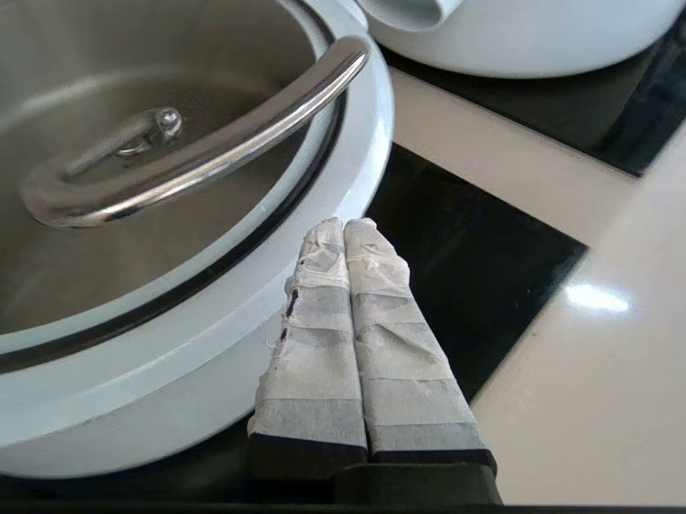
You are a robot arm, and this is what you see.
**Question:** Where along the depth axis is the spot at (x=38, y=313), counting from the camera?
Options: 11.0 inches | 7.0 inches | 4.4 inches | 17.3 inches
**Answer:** 11.0 inches

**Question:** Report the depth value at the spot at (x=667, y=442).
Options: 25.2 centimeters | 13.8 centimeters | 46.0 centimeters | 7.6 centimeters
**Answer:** 25.2 centimeters

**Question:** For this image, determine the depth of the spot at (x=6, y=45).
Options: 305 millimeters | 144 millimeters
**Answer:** 305 millimeters

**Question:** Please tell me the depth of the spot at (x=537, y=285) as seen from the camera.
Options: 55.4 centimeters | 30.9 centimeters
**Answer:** 30.9 centimeters

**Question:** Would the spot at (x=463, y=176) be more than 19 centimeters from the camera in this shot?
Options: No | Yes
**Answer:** Yes

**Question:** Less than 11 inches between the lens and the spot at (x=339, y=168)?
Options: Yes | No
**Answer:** Yes

